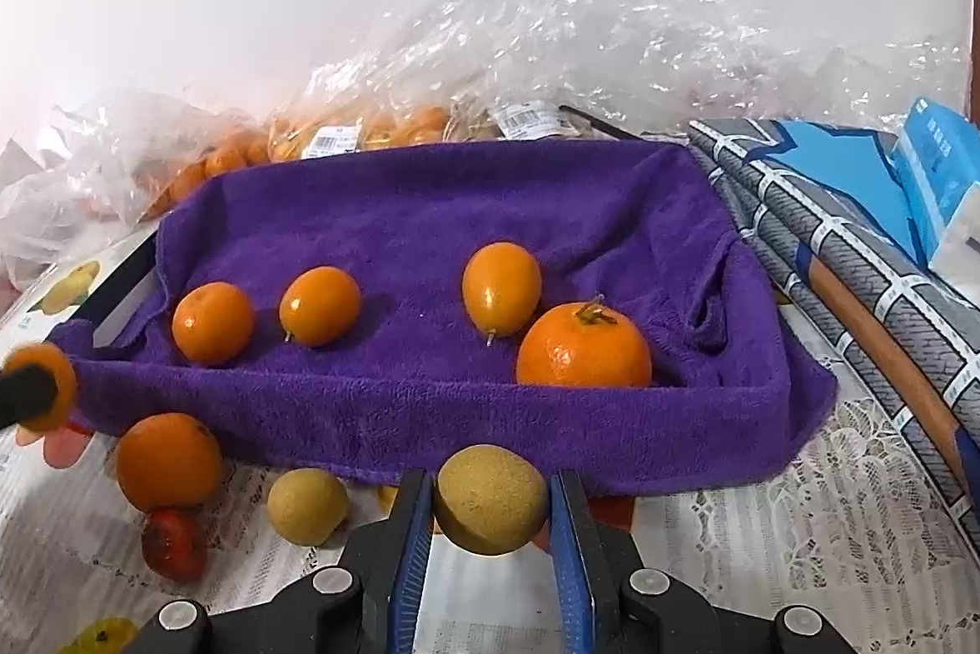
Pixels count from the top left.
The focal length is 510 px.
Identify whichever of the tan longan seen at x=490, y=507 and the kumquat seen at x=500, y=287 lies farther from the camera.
the kumquat
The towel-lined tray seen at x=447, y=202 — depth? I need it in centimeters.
30.5 centimeters
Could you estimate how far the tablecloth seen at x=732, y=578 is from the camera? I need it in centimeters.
12.7 centimeters
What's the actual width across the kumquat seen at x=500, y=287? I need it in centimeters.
3.2 centimeters
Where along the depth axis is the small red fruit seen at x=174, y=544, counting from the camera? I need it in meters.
0.132 meters
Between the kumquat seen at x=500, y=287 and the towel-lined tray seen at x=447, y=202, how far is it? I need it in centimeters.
13.0 centimeters
